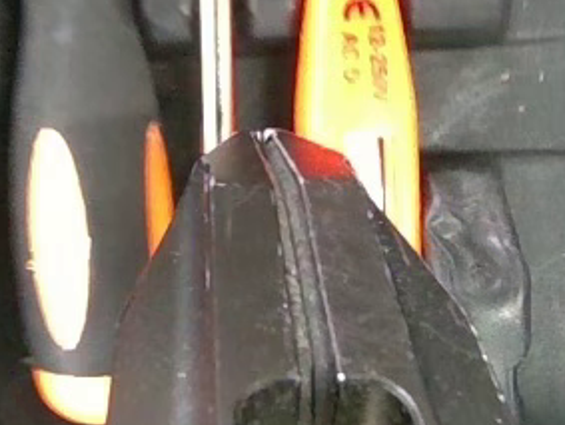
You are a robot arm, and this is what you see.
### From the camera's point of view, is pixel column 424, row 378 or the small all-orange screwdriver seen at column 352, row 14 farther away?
The small all-orange screwdriver seen at column 352, row 14.

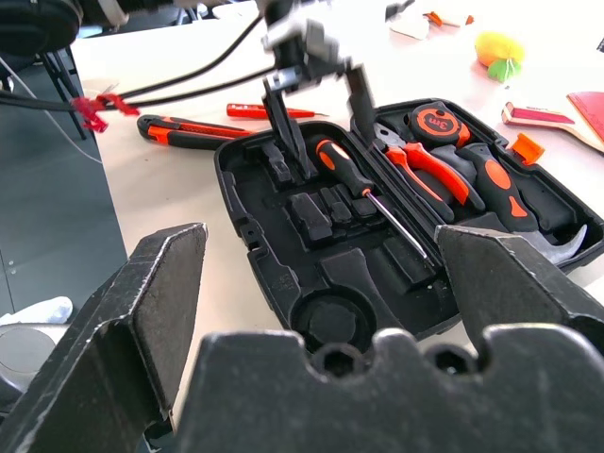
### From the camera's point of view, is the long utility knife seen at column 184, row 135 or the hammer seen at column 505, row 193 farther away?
The long utility knife.

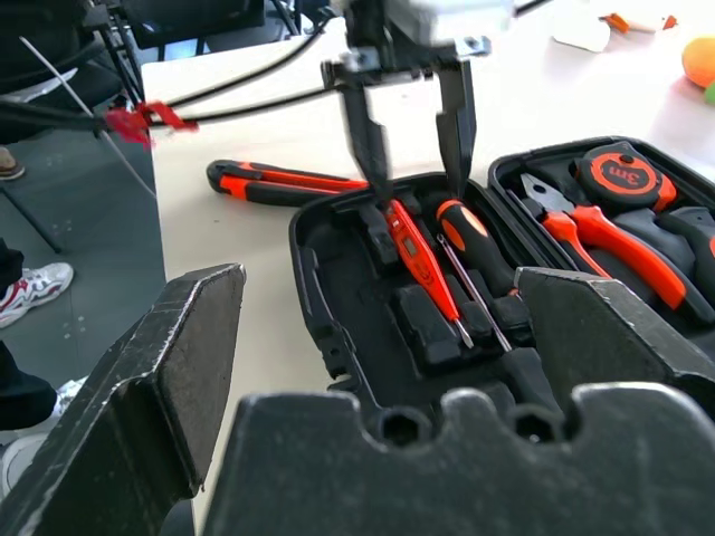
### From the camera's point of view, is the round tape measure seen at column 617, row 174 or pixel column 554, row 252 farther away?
The round tape measure seen at column 617, row 174.

